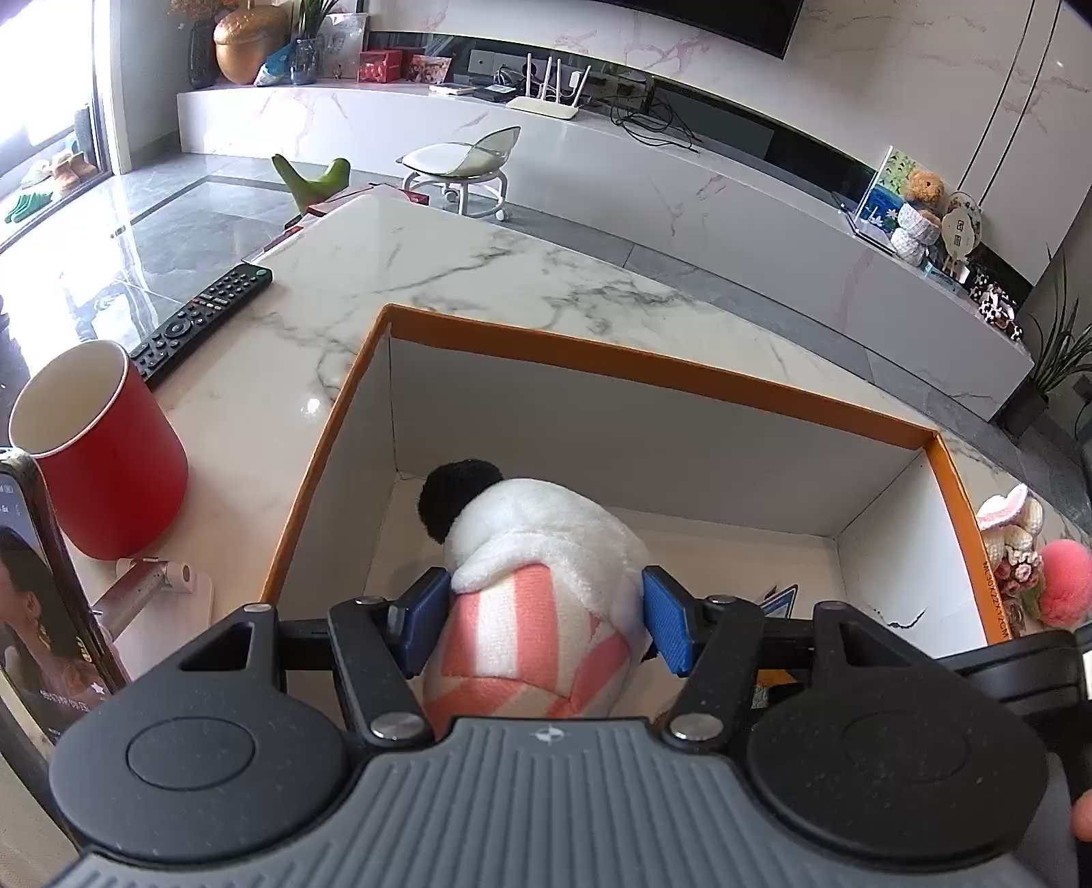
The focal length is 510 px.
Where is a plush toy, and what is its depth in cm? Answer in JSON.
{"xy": [544, 633], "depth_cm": 11.5}
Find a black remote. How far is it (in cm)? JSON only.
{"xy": [183, 331], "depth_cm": 30.2}
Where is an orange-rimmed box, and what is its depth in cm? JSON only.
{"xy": [752, 485], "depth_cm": 26.5}
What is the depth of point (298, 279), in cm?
38.1
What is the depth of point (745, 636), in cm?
8.5
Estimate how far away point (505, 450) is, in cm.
25.1
